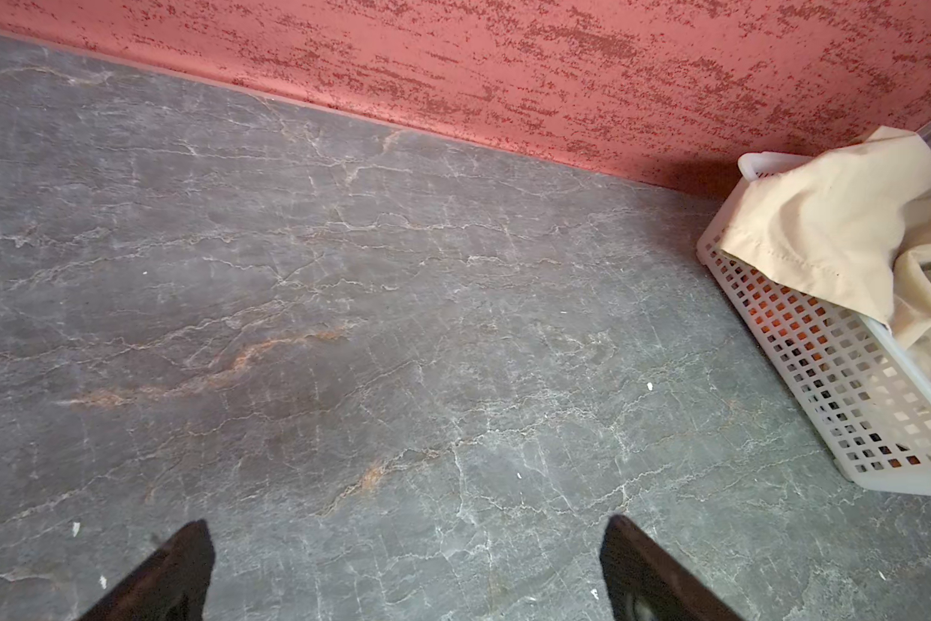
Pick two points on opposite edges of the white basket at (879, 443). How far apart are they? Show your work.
Physical size: about 10.3 cm
Opposite edges: (796, 397), (882, 325)
Size in pixels = sqrt((882 - 796)^2 + (397 - 325)^2) = 112 px
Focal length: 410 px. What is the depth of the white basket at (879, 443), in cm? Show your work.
Depth = focal length * physical size / size in pixels = 410 * 10.3 / 112 = 37.7 cm
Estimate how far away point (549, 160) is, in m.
0.546
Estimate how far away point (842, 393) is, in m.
0.372
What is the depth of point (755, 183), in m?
0.398
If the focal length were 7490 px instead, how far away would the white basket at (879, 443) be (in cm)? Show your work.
Depth = focal length * physical size / size in pixels = 7490 * 10.3 / 112 = 688.8 cm
